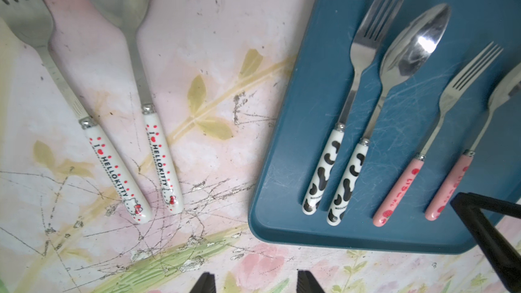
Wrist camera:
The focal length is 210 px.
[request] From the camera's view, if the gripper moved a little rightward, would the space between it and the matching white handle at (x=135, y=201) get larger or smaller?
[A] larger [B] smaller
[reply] [A] larger
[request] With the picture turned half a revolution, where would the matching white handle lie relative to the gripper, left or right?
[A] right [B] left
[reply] [A] right
